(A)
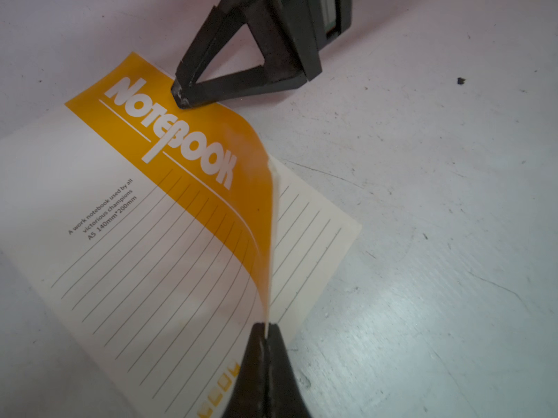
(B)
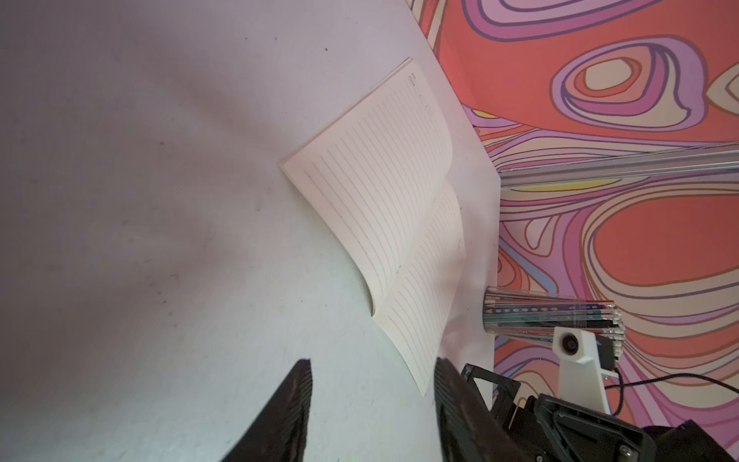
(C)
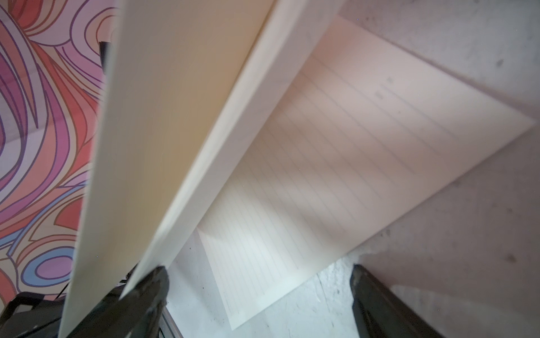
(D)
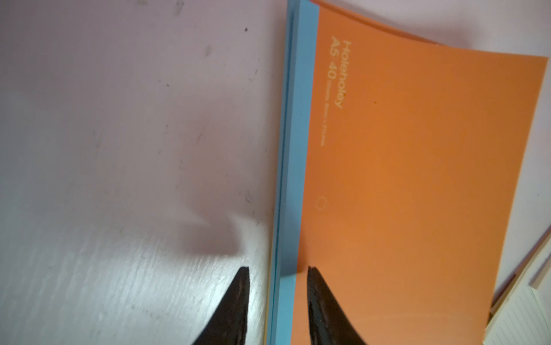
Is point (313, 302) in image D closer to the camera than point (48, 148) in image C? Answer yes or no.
Yes
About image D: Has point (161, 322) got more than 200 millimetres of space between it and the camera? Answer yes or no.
No
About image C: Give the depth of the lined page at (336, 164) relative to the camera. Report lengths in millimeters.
About 106 millimetres
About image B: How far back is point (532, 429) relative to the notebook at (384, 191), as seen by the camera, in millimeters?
About 51 millimetres
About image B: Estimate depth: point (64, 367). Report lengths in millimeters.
About 82 millimetres
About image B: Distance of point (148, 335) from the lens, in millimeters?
About 98 millimetres
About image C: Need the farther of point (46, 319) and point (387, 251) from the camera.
Point (46, 319)
